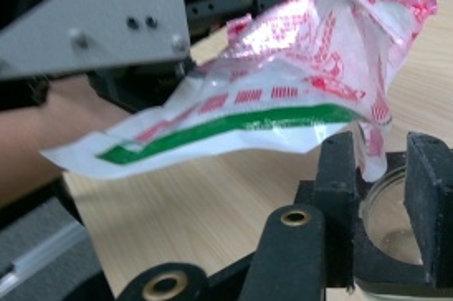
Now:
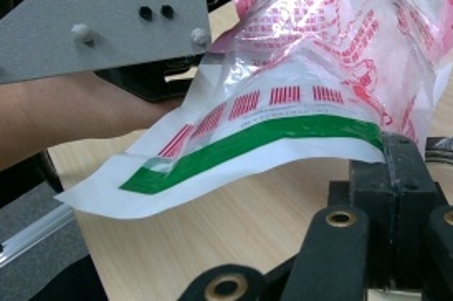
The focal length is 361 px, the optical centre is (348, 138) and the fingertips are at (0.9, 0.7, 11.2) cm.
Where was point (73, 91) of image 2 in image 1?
[79, 114]
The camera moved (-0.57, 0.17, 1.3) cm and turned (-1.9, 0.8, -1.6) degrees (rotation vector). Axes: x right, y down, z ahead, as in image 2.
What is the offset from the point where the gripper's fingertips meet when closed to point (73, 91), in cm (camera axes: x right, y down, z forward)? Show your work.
In image 1: (79, 114)
Lens distortion: small
Corrected for the turn = (79, 114) rotated by (1.9, -0.8, 1.6) degrees = (71, 94)
Disparity in y = 94 - 91 = 3 px, too small to triangulate
Depth ≈ 19.8 cm
Right of the camera ≈ -15.3 cm
Down from the camera ≈ -2.6 cm
From the fingertips = (right, down, depth) - fingertips = (-15.3, -2.6, 19.8) - (0.9, 0.7, 11.2) = (-16.2, -3.3, 8.6) cm
Would the fingertips close on that exact spot? no
